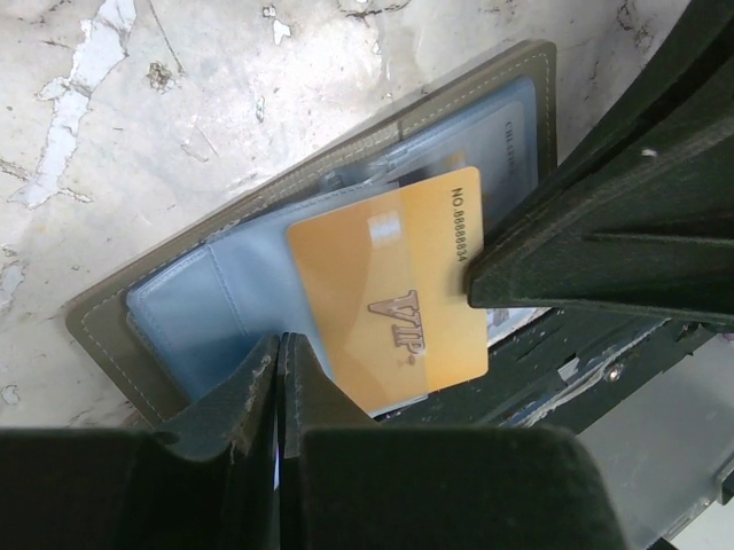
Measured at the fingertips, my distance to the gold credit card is 1.6 inches.
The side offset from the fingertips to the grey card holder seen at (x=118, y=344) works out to 1.7 inches to the left.
